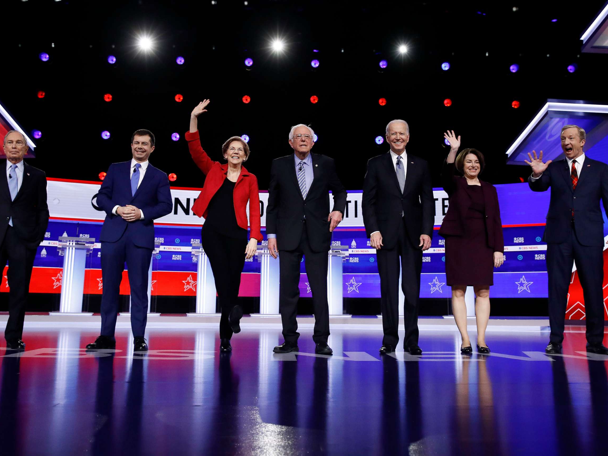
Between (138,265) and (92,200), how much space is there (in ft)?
18.3

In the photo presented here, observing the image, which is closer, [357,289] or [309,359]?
[309,359]

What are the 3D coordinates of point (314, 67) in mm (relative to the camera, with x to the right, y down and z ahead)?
(181, -2913, 8853)

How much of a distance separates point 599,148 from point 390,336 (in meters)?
5.49

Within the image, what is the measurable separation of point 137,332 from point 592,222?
122 inches

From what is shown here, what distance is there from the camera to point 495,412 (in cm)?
138

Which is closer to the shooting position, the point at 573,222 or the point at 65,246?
the point at 573,222

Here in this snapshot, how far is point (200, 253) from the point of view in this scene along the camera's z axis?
22.6ft

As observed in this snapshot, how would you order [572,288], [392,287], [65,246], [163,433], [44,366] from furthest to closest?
[572,288]
[65,246]
[392,287]
[44,366]
[163,433]

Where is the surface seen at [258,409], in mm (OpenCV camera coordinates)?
(-128, 514, 1377)

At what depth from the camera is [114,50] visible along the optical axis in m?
8.23

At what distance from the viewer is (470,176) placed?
330 centimetres

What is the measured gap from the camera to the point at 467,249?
3.18 metres

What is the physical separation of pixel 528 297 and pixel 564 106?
3643 millimetres

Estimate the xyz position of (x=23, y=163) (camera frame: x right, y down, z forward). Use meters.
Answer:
(-1.90, -0.44, 3.25)

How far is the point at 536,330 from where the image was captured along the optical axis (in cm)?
582

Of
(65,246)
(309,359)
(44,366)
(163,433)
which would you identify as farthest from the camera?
(65,246)

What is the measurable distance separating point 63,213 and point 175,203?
73.9 inches

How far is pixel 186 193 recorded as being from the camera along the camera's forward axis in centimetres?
850

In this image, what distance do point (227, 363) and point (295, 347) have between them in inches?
27.8

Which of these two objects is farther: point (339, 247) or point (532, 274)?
point (532, 274)

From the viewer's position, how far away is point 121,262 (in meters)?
3.11

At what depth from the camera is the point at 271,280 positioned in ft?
22.4
